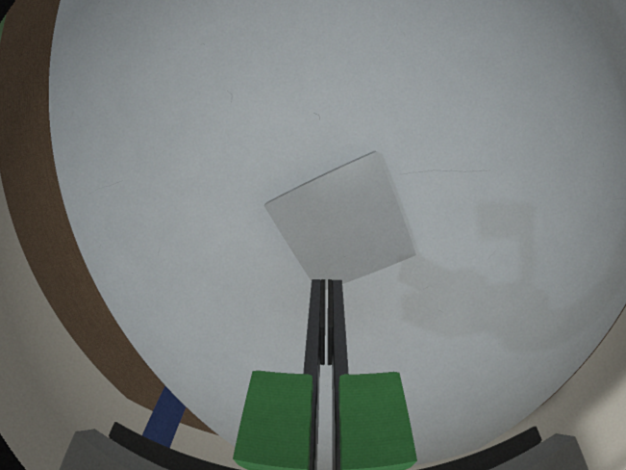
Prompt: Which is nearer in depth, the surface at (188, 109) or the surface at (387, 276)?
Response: the surface at (188, 109)

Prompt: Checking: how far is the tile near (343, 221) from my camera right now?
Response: 0.148 metres

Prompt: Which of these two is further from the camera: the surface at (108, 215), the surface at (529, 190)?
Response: the surface at (108, 215)

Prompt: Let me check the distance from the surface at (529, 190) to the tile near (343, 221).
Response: 0.149 metres

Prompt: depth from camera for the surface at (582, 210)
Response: 0.123 metres

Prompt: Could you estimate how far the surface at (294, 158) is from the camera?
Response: 0.139 metres

